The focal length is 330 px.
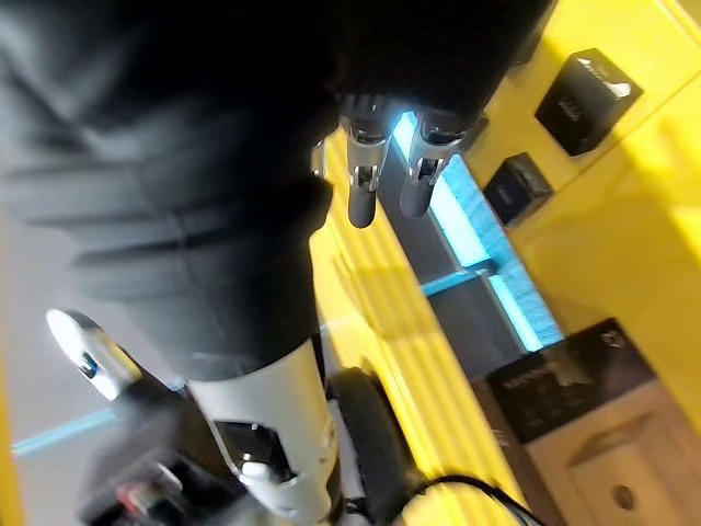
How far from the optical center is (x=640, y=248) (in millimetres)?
450

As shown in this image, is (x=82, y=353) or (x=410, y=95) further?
(x=82, y=353)

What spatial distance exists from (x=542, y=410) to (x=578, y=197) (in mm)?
333

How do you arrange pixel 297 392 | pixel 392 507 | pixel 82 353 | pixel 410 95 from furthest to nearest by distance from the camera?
pixel 392 507
pixel 82 353
pixel 297 392
pixel 410 95

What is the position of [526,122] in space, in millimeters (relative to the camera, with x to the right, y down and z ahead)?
(308, -253, 548)

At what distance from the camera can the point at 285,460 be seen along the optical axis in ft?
0.360

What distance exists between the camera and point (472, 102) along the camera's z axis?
2.93 inches

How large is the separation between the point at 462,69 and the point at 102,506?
0.745 ft

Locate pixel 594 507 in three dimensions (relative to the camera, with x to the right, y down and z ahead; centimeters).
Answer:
(36.4, 33.1, 46.8)

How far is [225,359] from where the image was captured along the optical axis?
0.083 m

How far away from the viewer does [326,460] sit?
124 mm

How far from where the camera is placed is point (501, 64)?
69 mm

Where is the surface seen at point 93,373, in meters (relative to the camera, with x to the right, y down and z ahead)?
(-0.148, 0.059, 0.202)

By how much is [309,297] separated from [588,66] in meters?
0.560

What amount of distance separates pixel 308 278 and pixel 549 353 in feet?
2.003

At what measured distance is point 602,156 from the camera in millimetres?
452

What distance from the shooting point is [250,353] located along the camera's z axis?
0.083 meters

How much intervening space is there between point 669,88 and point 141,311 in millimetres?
558

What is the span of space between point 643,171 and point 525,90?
218 millimetres

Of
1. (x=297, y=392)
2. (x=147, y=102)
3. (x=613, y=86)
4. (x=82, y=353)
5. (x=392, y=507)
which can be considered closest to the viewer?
(x=147, y=102)

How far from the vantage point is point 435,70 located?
0.220ft

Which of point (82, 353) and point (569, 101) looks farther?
point (569, 101)
